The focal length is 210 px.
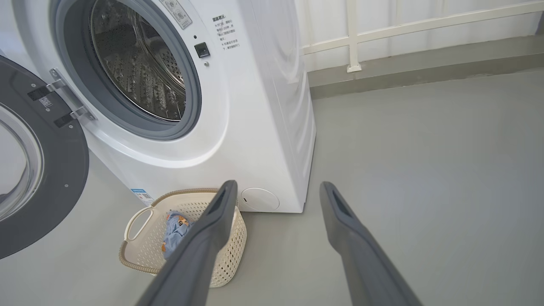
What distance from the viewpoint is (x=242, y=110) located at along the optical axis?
385 mm

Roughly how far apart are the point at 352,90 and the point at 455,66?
1.349 ft

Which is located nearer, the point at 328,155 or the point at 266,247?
the point at 266,247

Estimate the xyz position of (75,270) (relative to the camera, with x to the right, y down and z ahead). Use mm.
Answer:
(-633, 384, 633)

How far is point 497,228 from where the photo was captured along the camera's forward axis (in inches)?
15.41

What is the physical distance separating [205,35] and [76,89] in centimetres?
37.6

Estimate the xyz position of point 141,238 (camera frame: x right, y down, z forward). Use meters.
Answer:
(-0.339, 0.227, 0.531)

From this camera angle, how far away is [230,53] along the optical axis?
32.7 centimetres

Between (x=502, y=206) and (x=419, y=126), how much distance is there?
348mm

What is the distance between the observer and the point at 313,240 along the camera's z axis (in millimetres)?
494

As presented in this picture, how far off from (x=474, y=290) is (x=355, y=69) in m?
0.955

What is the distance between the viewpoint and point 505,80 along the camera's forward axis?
75.5cm

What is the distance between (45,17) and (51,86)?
0.149 meters

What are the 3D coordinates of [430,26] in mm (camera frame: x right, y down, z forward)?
(666, -525, 847)

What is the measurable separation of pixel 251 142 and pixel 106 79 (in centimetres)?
41.0

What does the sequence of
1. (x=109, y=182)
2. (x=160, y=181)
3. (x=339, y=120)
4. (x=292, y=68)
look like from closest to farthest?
(x=292, y=68), (x=160, y=181), (x=339, y=120), (x=109, y=182)

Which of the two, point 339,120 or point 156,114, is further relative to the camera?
point 339,120

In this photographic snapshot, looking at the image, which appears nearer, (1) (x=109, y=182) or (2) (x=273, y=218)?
(2) (x=273, y=218)

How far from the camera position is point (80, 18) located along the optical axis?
0.400 metres

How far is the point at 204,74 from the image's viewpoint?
37.9 cm

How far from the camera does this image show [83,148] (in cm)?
50.7

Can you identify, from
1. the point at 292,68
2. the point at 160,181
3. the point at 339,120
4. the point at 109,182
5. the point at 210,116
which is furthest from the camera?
the point at 109,182

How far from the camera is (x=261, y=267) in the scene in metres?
0.481
